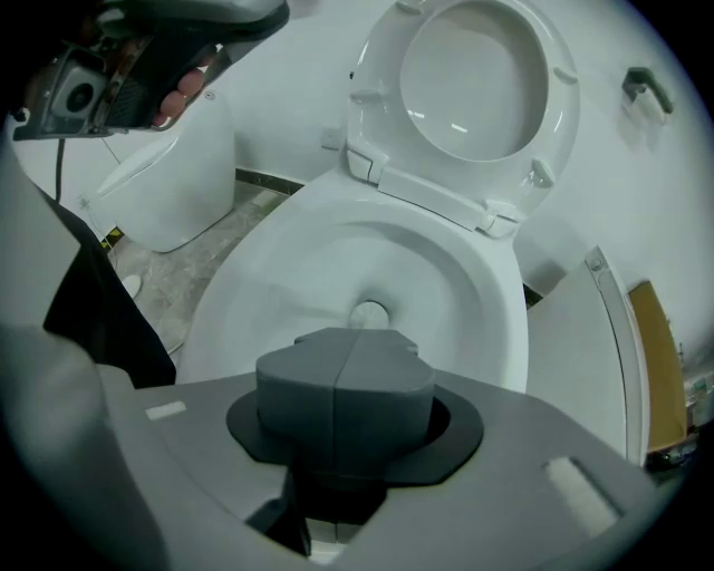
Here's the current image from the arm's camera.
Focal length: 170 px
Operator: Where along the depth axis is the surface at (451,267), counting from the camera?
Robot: 27.7 centimeters
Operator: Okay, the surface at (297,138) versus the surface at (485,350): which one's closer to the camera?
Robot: the surface at (485,350)
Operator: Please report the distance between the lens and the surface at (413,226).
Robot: 27.2 centimeters
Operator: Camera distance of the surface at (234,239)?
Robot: 64.4 centimeters
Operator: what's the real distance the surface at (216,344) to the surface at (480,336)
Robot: 29.3 centimeters
